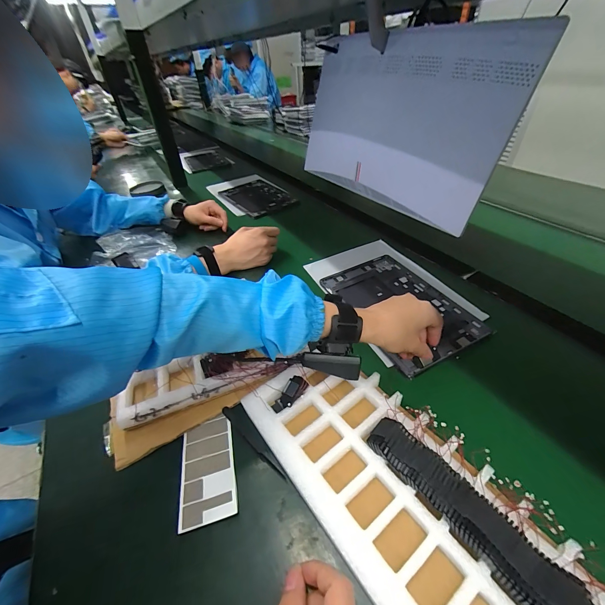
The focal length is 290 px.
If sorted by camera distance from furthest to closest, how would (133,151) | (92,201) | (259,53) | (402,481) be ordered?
(259,53) > (133,151) > (92,201) > (402,481)

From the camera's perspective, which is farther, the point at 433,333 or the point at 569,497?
the point at 433,333

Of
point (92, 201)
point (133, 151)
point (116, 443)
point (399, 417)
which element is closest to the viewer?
point (399, 417)

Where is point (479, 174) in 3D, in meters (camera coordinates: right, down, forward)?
(0.276, -0.201, 0.456)

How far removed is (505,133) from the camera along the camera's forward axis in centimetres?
41.9

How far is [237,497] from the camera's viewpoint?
300 millimetres

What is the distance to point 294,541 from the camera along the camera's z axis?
0.27 metres

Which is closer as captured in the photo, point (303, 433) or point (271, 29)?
point (303, 433)

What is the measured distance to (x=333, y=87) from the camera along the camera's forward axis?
0.64m

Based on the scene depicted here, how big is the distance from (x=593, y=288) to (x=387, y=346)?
52.0 centimetres

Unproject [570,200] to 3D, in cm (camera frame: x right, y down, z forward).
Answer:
(69.9, -26.5, 76.0)

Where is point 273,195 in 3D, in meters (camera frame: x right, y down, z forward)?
(-0.088, -0.330, 0.902)

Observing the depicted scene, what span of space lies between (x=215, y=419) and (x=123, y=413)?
0.358 ft

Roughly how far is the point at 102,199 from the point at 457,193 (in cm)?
81.8

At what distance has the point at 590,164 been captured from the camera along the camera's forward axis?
5.803 ft

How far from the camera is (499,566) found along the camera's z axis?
0.720ft

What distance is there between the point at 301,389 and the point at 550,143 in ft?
7.71

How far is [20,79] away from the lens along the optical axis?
2.254 feet

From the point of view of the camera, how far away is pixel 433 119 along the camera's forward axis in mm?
474

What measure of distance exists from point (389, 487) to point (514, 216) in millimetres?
707

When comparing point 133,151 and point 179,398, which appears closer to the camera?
point 179,398

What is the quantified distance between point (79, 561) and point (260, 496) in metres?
0.17

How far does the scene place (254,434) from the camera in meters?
0.33
